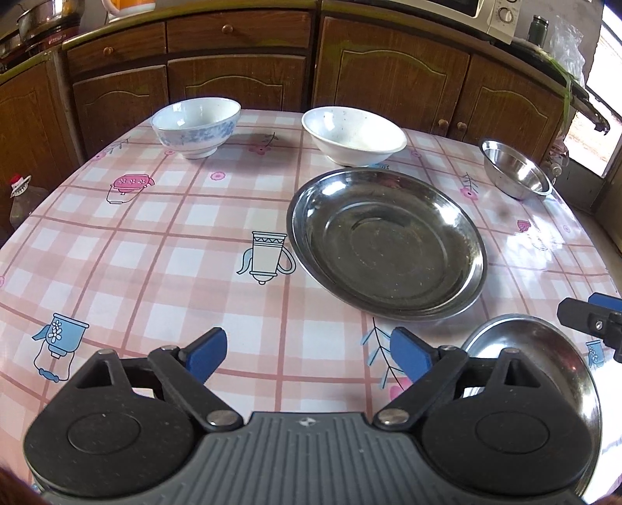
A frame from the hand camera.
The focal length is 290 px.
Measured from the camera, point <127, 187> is 0.32 m away.
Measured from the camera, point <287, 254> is 0.28 m away.
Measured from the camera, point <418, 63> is 0.54 m away.
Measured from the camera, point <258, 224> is 0.30 m away.
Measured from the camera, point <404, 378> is 0.21 m away.
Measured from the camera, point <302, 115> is 0.50 m away.
